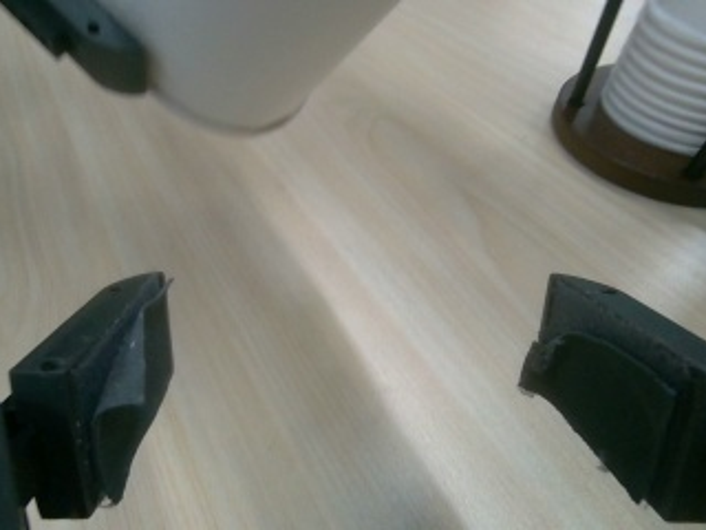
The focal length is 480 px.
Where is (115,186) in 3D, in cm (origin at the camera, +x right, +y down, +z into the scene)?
(-11.2, -3.7, 21.6)

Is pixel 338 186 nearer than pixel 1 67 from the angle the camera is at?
Yes

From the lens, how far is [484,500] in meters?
0.14

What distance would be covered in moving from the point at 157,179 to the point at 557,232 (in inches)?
7.11

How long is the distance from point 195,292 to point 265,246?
3.5 centimetres

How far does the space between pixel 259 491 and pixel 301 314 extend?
0.205ft

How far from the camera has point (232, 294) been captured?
0.18m

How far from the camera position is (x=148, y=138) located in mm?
241

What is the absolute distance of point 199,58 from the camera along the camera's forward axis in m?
0.12

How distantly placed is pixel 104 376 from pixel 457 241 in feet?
0.53

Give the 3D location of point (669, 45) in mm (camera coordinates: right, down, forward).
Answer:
(130, -91, 210)

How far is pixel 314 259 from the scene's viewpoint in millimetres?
194

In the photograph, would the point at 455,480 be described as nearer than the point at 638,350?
No

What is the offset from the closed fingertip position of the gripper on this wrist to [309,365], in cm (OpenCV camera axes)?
(-1.3, 2.8, 5.1)

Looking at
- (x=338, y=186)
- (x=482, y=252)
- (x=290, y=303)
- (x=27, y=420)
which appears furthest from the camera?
(x=338, y=186)

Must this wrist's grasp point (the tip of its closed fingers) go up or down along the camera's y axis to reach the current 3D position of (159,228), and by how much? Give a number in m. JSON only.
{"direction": "up", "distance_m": 0.022}

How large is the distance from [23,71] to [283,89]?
0.25 meters

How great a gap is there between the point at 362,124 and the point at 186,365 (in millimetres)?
157

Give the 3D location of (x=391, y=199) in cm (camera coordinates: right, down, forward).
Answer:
(1.7, -2.9, 21.9)

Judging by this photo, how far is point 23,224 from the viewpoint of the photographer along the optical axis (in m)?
0.20

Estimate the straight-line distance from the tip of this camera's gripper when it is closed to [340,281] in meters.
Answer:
0.07

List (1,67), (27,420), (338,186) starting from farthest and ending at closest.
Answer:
(1,67) > (338,186) > (27,420)

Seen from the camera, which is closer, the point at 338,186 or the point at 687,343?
the point at 687,343

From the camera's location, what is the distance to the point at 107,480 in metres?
0.06

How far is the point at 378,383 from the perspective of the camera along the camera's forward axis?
16.1 centimetres

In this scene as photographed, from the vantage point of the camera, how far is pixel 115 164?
0.23 meters

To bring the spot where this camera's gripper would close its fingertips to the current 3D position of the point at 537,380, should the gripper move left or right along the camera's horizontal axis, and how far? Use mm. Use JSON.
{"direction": "right", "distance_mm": 36}
